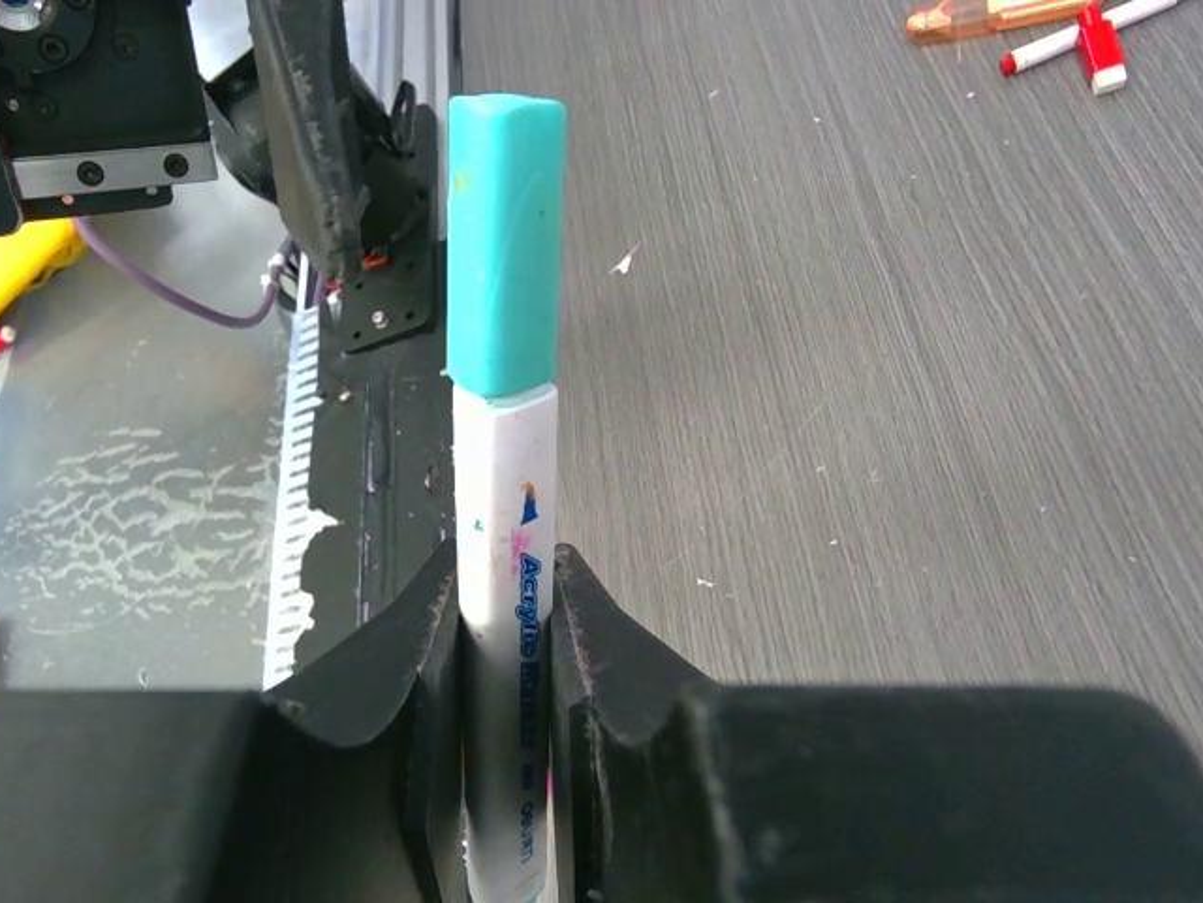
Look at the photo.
* **the small teal pen cap @ <504, 130> measured length:** 3 cm
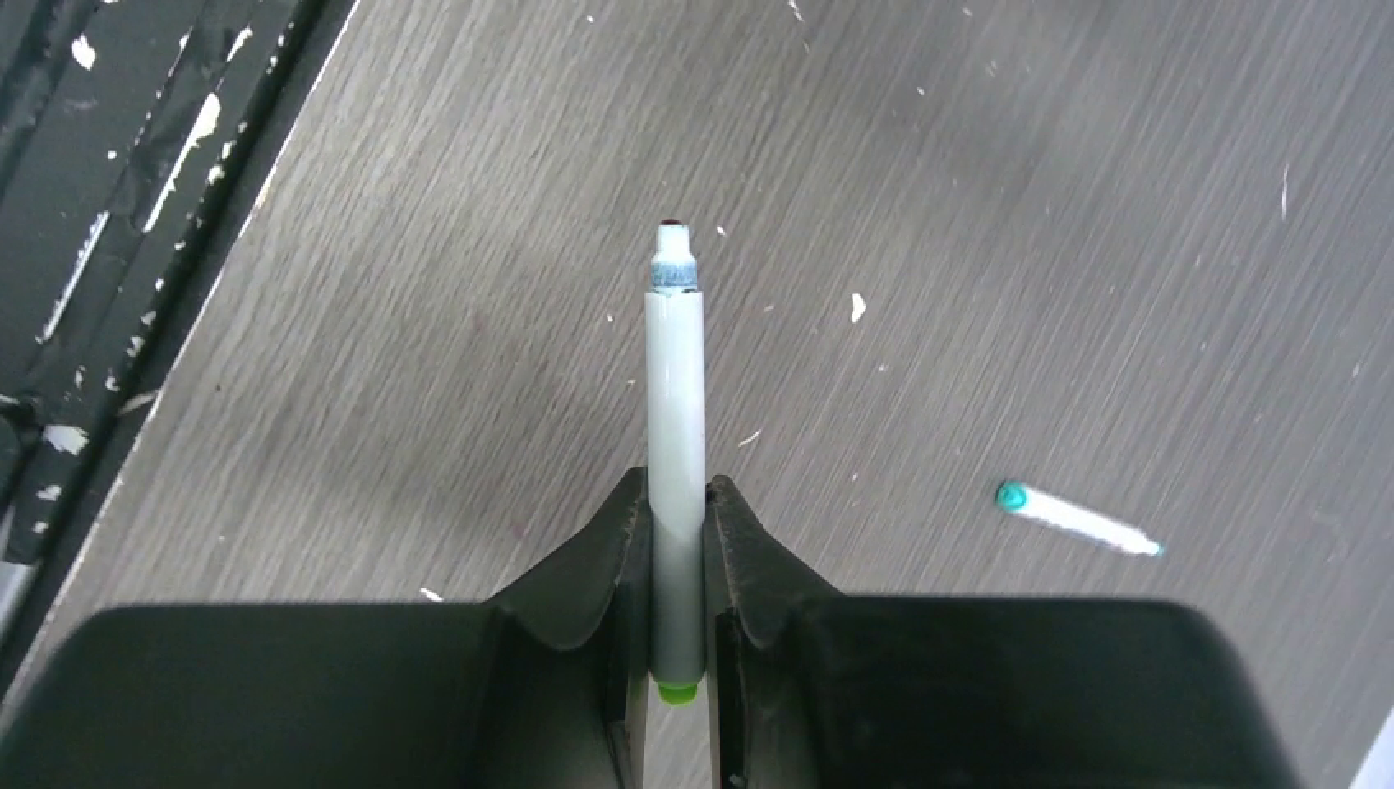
* **the white pen @ <674, 296> measured length:** 8 cm
